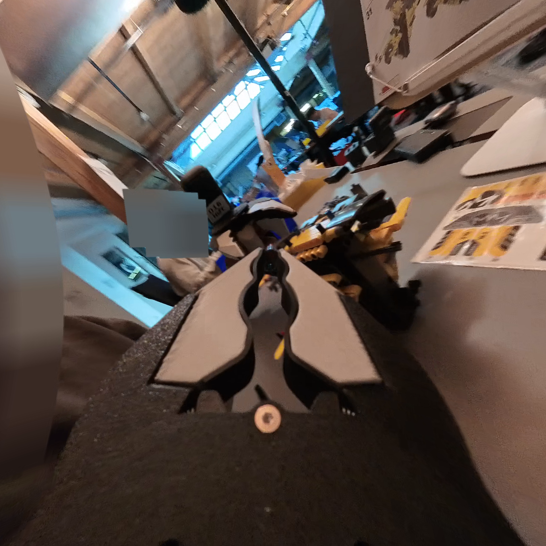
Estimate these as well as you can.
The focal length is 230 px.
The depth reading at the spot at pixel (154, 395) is 0.060 m.
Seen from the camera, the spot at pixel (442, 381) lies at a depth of 0.163 m.
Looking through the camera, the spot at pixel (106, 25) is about 1.895 m away.
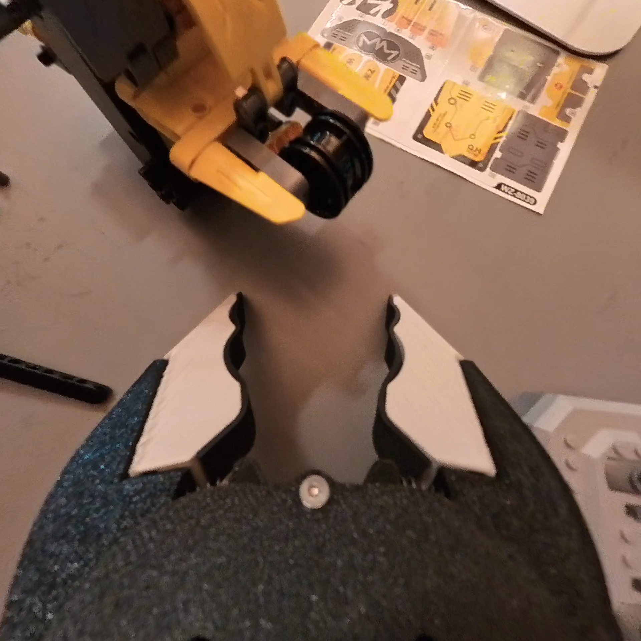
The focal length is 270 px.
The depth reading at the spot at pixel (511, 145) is 0.173 m.
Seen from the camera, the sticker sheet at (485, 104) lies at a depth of 0.179 m.
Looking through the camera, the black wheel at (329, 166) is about 0.089 m away.
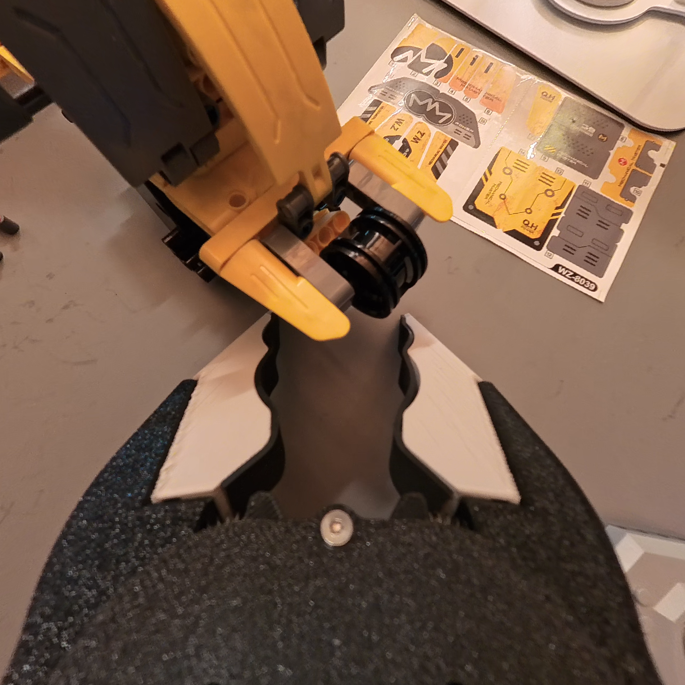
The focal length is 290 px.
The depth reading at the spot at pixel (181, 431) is 0.074 m.
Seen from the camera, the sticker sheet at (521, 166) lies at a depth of 0.179 m.
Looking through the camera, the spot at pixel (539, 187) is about 0.176 m away.
